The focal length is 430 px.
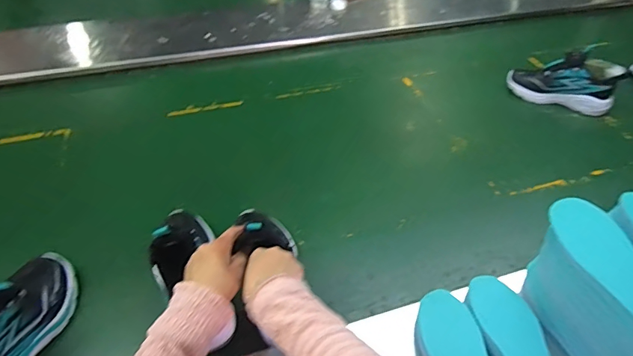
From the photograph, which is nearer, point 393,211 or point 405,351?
point 405,351

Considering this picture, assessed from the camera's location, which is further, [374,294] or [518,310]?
[374,294]

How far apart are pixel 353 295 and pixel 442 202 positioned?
0.812 feet

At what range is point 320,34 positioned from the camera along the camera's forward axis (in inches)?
47.20

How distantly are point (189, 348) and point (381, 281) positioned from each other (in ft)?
1.00

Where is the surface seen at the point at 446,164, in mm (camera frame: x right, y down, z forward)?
(263, -27, 838)

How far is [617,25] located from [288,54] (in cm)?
105.1

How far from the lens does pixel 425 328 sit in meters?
0.55

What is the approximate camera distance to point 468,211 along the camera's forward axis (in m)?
0.74

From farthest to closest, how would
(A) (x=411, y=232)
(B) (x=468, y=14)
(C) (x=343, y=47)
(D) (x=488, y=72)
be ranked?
(B) (x=468, y=14)
(C) (x=343, y=47)
(D) (x=488, y=72)
(A) (x=411, y=232)

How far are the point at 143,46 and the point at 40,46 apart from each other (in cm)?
25.9

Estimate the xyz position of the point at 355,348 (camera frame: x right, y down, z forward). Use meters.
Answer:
(0.037, 0.155, 0.380)

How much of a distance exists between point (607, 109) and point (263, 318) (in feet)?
2.99

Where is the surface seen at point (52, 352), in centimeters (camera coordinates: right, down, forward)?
(-34.5, 23.3, 60.2)

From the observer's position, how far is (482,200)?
29.79 inches

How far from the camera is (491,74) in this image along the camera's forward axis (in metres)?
1.04

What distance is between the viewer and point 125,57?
3.607 ft

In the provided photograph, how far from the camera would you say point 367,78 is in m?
1.07

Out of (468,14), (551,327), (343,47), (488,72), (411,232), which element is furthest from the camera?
(468,14)

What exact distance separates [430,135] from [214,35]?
61.5cm

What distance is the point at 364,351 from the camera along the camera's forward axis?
379 millimetres

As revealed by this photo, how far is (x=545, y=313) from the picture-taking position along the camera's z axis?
1.825ft

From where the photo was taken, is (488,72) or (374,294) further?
(488,72)
